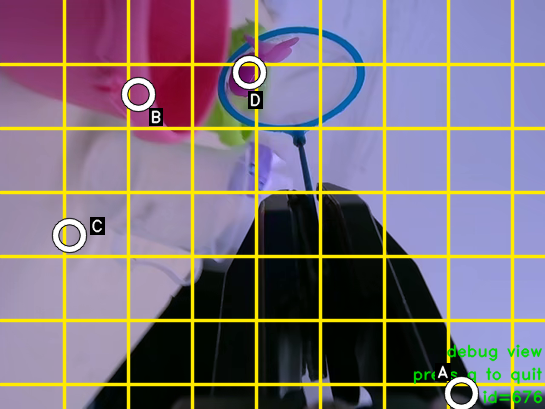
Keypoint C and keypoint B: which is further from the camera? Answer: keypoint C
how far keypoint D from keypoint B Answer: 6.6 cm
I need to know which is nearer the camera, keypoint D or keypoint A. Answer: keypoint A
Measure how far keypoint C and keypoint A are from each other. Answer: 26.2 cm
